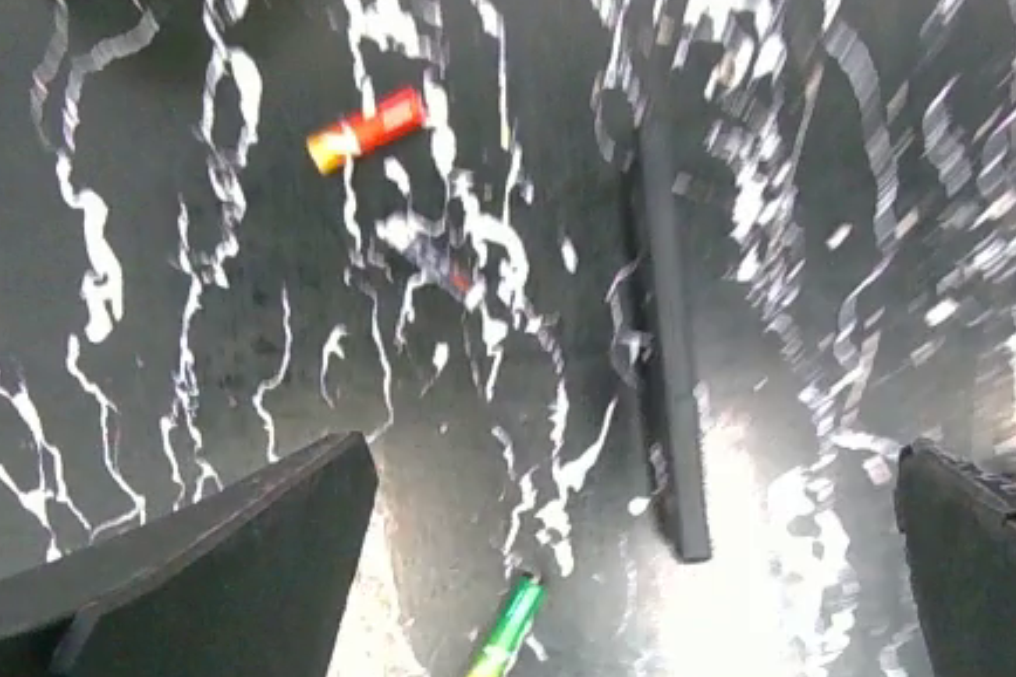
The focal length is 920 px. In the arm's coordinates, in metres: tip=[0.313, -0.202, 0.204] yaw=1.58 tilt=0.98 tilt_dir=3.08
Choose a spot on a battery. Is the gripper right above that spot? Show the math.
Battery: at (513, 619)
Going straight down, the gripper lands at: (576, 447)
Offset right in the image ≈ -0.022 m
Offset up in the image ≈ -0.060 m
Image right, in the arm's axes = (cos(yaw), sin(yaw)) = (cos(1.58), sin(1.58)) = (-0.009, 1.000)
Image up, in the arm's axes = (-sin(yaw), cos(yaw)) = (-1.000, -0.009)
Move = offset right × image right + offset up × image up = -0.022 × (-0.009, 1.000) + (-0.060) × (-1.000, -0.009) = (0.060, -0.021) m
Target = tip + move = (0.313, -0.202) + (0.060, -0.021) = (0.373, -0.223) m
Distance to move = √(0.060² + (-0.021)²) = 0.064 m
Lined up (within 0.02 m)? 0.064 ≥ 0.02, so no
